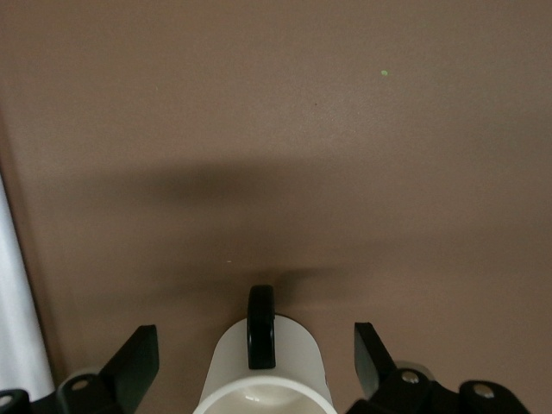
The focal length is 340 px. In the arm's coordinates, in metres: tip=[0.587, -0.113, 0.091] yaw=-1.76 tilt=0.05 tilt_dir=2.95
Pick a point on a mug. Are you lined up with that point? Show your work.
Mug: at (297, 366)
Going straight down, the gripper lands at: (261, 282)
Offset right in the picture ≈ 0.023 m
Offset up in the picture ≈ -0.047 m
Picture right, in the arm's axes = (cos(yaw), sin(yaw)) = (cos(-1.76), sin(-1.76)) = (-0.188, -0.982)
Picture up, in the arm's axes = (-sin(yaw), cos(yaw)) = (0.982, -0.188)
Move = offset right × picture right + offset up × picture up = 0.023 × (-0.188, -0.982) + (-0.047) × (0.982, -0.188) = (-0.050, -0.014) m
Goal = tip + move = (0.587, -0.113) + (-0.050, -0.014) = (0.537, -0.127) m
Distance to move = √((-0.050)² + (-0.014)²) = 0.052 m
Lined up (within 0.02 m)? 0.052 ≥ 0.02, so no
